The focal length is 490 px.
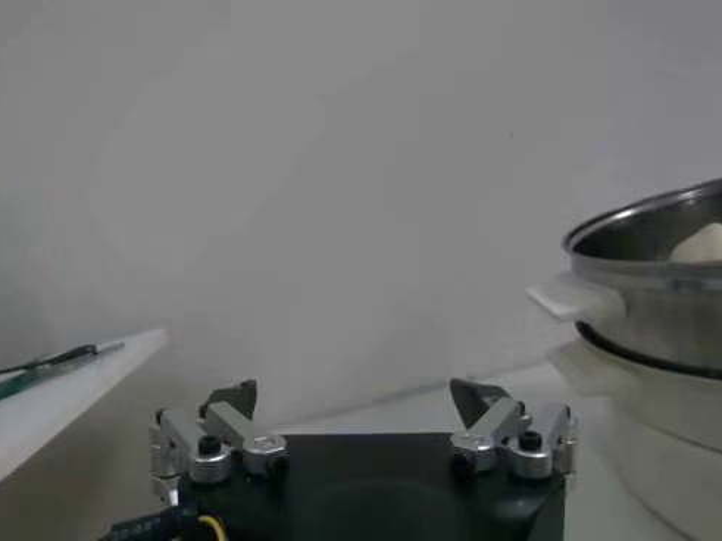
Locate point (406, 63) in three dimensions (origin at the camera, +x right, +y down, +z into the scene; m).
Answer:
(0.058, -0.269, 0.643)

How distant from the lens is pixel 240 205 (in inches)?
26.50

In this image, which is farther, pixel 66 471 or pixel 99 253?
pixel 66 471

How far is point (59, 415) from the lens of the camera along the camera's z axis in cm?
39.6

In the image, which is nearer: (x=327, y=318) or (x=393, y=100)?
(x=393, y=100)

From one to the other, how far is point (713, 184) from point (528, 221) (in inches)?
8.54

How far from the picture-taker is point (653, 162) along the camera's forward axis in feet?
2.166

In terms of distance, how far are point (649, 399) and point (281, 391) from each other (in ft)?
1.652

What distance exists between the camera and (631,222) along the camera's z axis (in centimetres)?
48.5

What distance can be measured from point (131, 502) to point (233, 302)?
383 mm

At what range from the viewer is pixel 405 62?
64.3 cm

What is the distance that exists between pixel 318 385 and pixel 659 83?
60.9 centimetres

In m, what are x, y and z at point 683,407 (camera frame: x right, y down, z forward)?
(0.210, 0.090, 0.330)

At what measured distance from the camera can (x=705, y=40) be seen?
0.634 meters

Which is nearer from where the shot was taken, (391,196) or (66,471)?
(391,196)

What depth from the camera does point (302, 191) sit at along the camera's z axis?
2.201 ft

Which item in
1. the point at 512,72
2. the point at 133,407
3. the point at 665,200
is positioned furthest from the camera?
the point at 133,407

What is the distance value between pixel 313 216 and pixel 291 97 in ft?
0.530

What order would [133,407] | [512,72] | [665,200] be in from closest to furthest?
[665,200] < [512,72] < [133,407]

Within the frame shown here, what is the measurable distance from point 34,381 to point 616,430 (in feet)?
1.997

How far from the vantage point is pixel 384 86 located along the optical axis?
2.125 feet

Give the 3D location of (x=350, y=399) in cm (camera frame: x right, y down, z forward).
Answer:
(-1.7, 19.4, 72.9)

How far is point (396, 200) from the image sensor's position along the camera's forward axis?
0.674m
